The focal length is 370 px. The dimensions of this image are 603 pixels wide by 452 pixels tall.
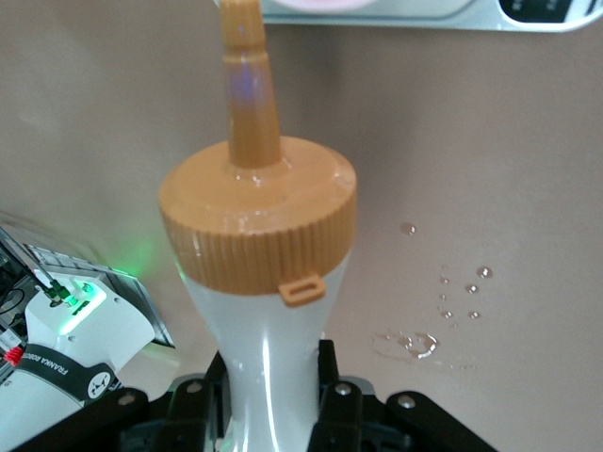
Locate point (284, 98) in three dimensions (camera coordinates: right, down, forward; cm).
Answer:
(-1.5, -9.7, 27.2)

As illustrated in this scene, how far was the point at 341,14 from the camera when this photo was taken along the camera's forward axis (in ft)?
0.645

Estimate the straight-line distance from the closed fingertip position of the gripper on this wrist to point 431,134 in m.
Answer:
0.181

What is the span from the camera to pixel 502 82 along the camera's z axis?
0.217m

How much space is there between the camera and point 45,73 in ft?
1.110

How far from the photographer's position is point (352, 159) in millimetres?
285

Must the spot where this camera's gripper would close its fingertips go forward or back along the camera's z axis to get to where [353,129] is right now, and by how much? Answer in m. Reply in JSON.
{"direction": "forward", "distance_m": 0.105}

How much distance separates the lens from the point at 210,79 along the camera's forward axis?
11.16 inches

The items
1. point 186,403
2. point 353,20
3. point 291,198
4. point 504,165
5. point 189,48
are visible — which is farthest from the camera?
point 189,48

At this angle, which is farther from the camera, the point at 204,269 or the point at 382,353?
the point at 382,353

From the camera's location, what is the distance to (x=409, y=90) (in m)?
0.238

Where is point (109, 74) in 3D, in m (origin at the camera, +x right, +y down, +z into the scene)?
(-0.169, -0.133, 0.314)

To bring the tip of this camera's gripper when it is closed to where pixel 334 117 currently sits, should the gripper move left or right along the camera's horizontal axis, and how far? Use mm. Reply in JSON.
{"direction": "right", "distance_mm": 33}

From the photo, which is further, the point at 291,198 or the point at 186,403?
the point at 186,403

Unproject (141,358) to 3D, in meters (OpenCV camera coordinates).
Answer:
(-0.336, 0.271, 0.751)

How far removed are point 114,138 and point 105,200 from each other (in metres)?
0.102

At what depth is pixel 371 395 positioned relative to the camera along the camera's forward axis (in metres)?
0.120

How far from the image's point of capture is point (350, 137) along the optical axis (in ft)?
0.898

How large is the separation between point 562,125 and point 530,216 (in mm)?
70

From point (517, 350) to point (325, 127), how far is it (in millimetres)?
288

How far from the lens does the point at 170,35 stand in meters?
0.271

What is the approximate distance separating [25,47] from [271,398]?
1.262ft

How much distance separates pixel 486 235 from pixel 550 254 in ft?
0.159

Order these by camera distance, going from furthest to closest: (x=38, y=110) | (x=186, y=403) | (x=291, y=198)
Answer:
(x=38, y=110) → (x=186, y=403) → (x=291, y=198)

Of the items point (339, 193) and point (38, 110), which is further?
point (38, 110)

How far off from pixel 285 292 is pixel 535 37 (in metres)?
0.210

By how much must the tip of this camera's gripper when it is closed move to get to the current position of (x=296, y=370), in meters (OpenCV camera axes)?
(0.008, -0.014, -0.048)
